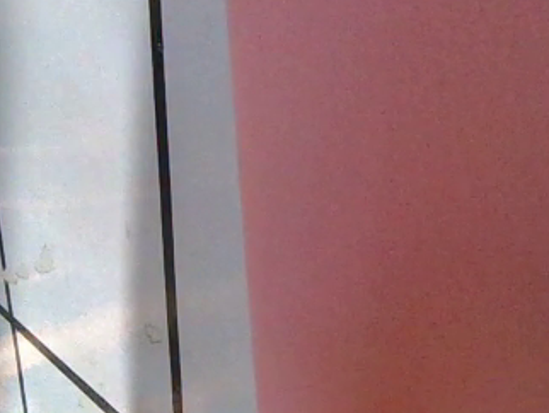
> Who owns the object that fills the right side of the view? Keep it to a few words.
Can't tell from the photo.
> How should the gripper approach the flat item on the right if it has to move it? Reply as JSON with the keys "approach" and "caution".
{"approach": "move in slowly towards its exposed left edge", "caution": "use light force, as its material and thickness aren't clear"}
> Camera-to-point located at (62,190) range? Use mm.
It's about 163 mm away.
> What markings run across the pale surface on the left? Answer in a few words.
Thin, dark straight lines
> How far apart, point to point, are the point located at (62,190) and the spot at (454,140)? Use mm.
Straight line: 116 mm.
